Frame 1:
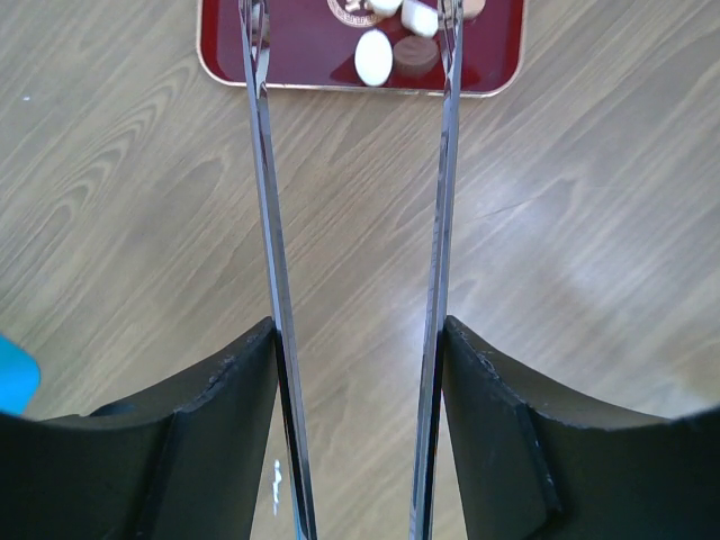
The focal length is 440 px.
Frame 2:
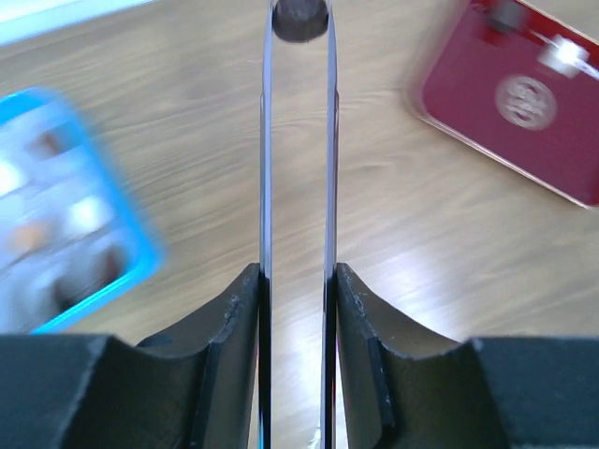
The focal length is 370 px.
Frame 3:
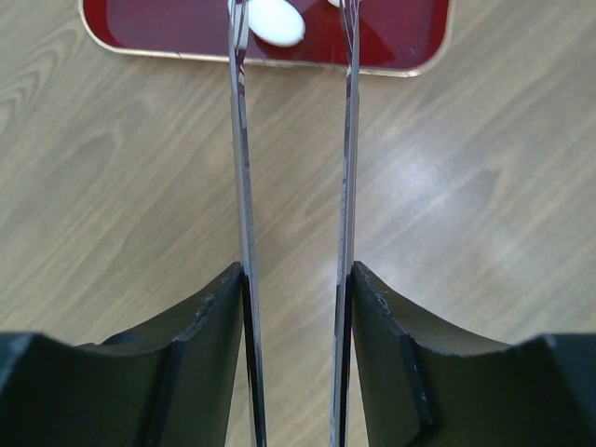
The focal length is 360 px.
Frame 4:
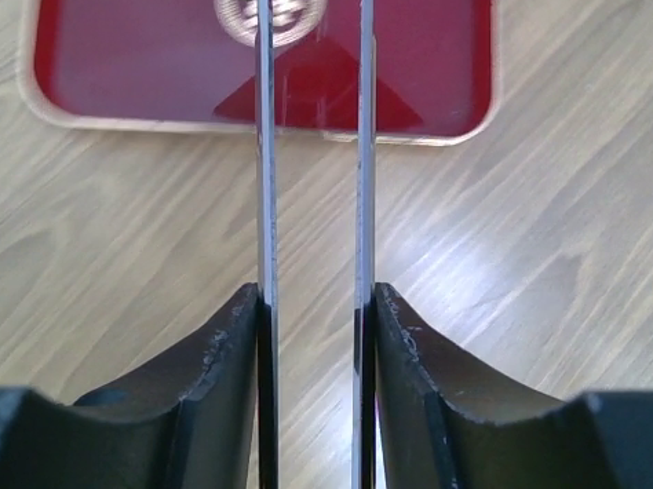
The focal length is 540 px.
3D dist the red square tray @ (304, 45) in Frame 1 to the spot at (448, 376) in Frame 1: 0.30 metres
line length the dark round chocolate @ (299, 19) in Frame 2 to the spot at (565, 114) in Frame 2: 0.38 metres
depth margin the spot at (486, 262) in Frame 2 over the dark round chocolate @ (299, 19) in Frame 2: 0.22 metres
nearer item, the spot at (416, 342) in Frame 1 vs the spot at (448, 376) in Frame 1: The spot at (448, 376) in Frame 1
